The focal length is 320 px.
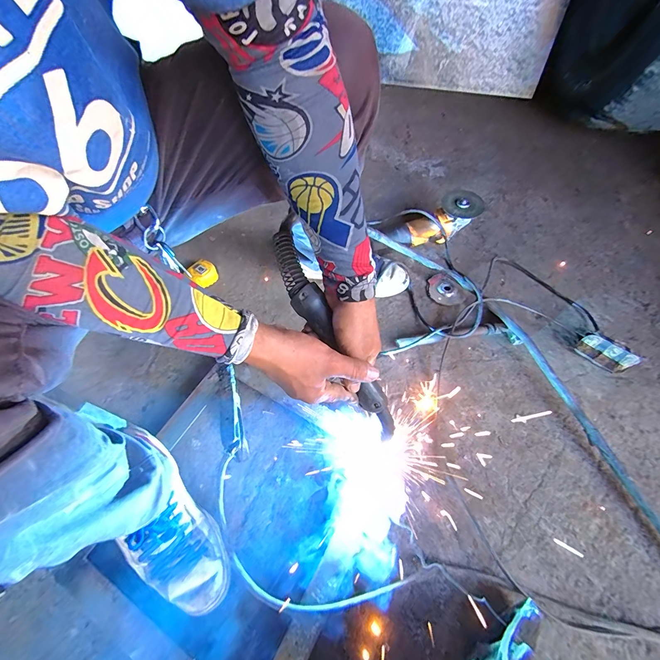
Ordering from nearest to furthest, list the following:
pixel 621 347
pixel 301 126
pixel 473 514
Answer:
pixel 301 126, pixel 473 514, pixel 621 347

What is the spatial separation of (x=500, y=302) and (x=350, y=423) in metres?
0.434

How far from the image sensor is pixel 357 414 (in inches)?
20.79

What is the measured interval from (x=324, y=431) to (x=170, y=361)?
353mm

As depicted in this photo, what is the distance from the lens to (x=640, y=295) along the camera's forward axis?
72.5cm

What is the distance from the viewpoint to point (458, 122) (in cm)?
122.8

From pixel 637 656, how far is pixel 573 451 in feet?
0.855

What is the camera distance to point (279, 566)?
46.1cm

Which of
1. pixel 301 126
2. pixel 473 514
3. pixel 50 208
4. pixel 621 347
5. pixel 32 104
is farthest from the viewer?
pixel 621 347

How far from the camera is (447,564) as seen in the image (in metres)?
0.468

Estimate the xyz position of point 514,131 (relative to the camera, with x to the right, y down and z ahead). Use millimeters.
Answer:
(705, -759, 1211)

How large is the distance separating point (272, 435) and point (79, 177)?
47.3 centimetres

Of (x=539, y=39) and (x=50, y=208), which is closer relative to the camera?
(x=50, y=208)

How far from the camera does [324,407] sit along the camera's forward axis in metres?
0.545

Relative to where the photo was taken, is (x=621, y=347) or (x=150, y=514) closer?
(x=150, y=514)

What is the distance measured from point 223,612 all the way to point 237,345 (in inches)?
15.68

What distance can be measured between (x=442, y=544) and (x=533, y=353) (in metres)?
0.386

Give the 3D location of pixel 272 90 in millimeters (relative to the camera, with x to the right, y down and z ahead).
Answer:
(-44, -184, 243)

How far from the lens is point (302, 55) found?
0.757 feet

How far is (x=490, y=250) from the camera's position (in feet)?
2.665

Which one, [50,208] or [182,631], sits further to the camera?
[182,631]

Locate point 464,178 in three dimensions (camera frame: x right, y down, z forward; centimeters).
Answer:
(41.5, -46.7, 97.6)

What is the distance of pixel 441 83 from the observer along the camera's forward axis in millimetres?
1323
